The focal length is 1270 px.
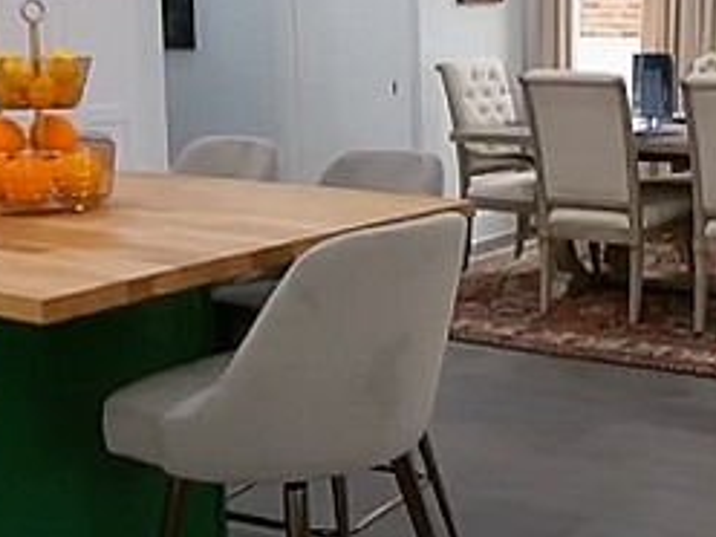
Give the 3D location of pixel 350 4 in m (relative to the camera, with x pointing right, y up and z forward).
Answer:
(-0.03, 1.41, 6.74)

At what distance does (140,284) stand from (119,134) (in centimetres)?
371

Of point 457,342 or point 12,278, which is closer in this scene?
point 12,278

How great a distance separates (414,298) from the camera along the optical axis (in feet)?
6.63

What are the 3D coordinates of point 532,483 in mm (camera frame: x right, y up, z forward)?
(473, -571, 3434)

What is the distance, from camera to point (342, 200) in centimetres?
260

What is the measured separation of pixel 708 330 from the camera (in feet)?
15.9

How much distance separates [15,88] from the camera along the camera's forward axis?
2.48 m

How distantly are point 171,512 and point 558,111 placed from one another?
10.0 ft

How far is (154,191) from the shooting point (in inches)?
110

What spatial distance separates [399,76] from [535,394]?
281 centimetres

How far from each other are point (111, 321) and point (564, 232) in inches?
117

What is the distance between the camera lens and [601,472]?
3.49m

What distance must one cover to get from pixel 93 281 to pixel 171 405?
0.33 metres

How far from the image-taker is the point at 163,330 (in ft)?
8.31

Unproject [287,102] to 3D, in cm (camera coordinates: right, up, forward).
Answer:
(-37, 91, 697)

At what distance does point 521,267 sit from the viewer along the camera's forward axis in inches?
243

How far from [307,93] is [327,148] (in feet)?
1.04

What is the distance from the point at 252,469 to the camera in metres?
2.02
